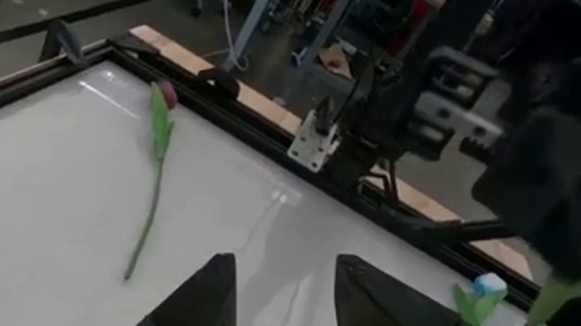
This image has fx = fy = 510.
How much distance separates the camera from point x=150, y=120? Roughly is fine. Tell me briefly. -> In this image, the depth of point x=150, y=120 is roughly 63cm.
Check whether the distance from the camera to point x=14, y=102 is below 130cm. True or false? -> True.
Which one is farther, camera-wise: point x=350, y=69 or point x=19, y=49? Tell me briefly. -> Between point x=19, y=49 and point x=350, y=69, the one that lies farther from the camera is point x=350, y=69.
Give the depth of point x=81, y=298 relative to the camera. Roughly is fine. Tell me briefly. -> The distance between the lens and point x=81, y=298 is 38cm.
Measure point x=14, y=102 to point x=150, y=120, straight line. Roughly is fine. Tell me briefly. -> The estimated distance from point x=150, y=120 to point x=14, y=102 is 16cm.
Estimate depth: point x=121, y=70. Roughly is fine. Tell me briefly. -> The depth of point x=121, y=70 is 69cm.
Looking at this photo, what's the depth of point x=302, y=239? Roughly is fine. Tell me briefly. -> Relative to the camera, point x=302, y=239 sits at a depth of 59cm.
